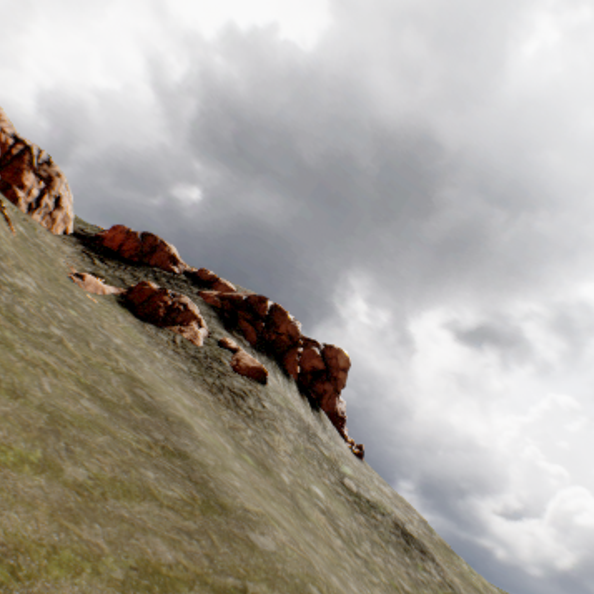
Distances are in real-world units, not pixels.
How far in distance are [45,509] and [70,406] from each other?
6008mm

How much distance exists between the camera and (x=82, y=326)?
2663cm

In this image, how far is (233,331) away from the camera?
46.2 metres

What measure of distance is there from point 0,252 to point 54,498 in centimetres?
1742

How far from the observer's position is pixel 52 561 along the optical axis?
34.1 ft

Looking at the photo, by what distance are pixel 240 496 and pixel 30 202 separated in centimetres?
3374

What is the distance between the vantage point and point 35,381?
17.3m

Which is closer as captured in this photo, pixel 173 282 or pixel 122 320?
pixel 122 320

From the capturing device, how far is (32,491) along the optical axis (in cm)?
1208

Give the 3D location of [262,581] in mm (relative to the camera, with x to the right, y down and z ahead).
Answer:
(-839, 7716, 14631)

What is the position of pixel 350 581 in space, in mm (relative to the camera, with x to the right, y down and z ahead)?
(2312, 11728, 21728)

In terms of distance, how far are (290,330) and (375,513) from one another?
65.6ft

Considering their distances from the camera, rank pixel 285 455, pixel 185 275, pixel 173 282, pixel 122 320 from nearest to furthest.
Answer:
pixel 285 455 < pixel 122 320 < pixel 173 282 < pixel 185 275

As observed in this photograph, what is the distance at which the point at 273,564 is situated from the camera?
15926 millimetres

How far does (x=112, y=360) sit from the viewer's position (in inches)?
993

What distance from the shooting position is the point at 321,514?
1101 inches

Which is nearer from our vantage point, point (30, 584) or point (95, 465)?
point (30, 584)

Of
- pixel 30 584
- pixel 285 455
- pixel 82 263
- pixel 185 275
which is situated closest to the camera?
pixel 30 584

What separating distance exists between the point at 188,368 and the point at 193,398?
16.9ft

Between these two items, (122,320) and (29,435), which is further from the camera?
(122,320)

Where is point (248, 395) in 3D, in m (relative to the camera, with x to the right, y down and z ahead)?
(-2.91, 6.54, 35.88)

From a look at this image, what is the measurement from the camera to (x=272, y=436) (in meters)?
33.2

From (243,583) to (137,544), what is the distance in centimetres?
307
